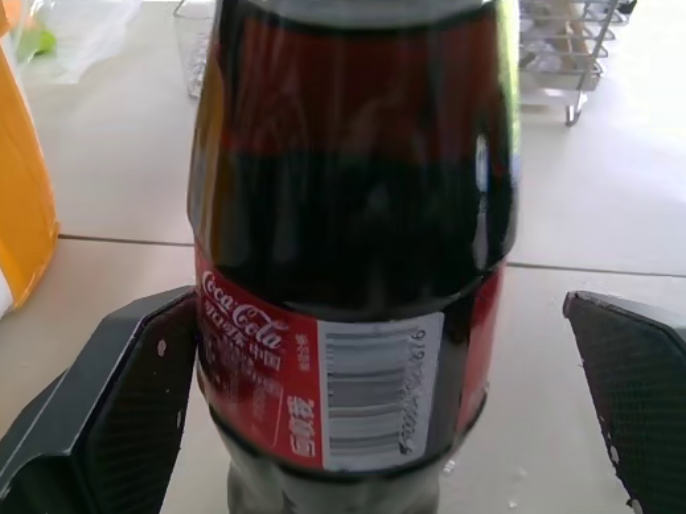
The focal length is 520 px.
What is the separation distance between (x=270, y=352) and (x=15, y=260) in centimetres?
17.3

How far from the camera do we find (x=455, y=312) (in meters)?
0.074

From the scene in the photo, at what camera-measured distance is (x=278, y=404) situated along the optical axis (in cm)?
7.8

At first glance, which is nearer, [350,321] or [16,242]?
[350,321]

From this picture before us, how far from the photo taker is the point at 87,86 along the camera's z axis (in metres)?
0.352

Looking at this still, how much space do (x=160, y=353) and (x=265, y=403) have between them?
0.70 inches

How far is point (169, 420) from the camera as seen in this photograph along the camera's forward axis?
75 mm

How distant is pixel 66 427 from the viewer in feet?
0.184

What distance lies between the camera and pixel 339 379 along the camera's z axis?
7.3cm

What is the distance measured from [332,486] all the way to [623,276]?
198 mm

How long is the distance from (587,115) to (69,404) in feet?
1.251

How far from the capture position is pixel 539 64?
1.155 ft

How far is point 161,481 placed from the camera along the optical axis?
0.235 feet

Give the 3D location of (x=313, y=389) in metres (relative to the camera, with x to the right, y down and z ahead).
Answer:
(-0.004, 0.019, 0.074)

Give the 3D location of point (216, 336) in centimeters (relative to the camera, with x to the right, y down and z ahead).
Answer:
(-1.9, 1.2, 7.7)

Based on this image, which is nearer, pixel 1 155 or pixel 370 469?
pixel 370 469

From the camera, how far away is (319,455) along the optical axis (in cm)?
8.0

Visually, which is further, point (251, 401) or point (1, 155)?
point (1, 155)

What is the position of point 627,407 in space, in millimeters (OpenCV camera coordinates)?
(44, 23, 82)

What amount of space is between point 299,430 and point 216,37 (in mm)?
58

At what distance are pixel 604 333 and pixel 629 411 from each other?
1.4 cm
